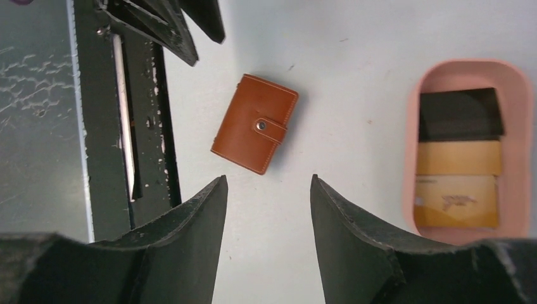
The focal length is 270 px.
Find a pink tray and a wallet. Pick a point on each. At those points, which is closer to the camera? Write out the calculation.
Pink tray: at (459, 74), depth ≈ 28.6 cm
Wallet: at (252, 131), depth ≈ 31.6 cm
Depths: 28.6 < 31.6
Answer: pink tray
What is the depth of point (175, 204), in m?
0.358
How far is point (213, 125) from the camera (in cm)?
35.3
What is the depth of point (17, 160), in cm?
40.1
